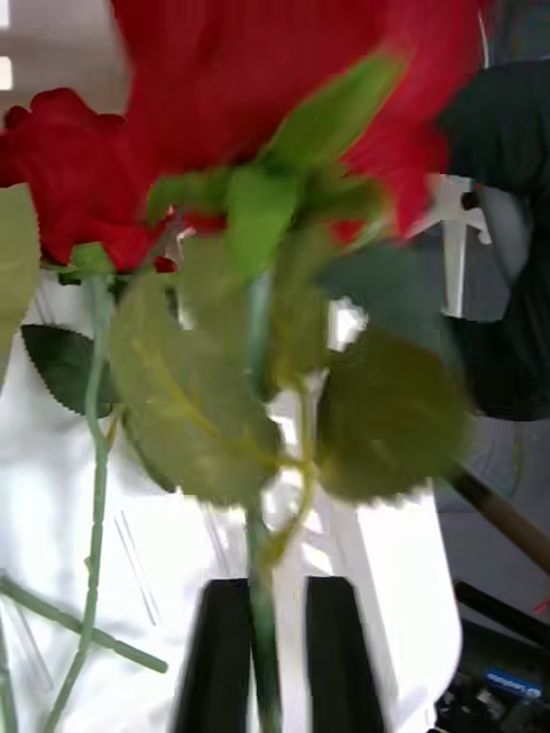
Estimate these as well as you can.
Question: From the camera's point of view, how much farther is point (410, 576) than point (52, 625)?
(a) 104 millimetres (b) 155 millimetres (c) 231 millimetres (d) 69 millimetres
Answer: b

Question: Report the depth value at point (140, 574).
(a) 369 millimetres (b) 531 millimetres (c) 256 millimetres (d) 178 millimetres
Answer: c

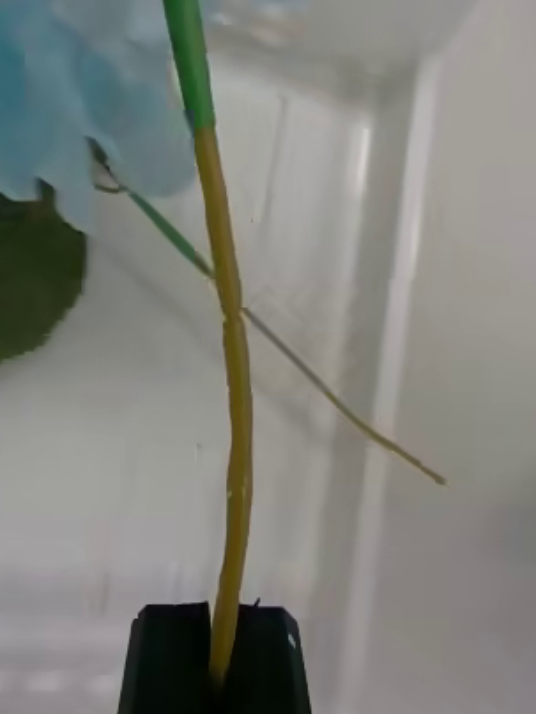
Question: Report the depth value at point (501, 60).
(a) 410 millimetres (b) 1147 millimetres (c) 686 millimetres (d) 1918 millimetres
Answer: a

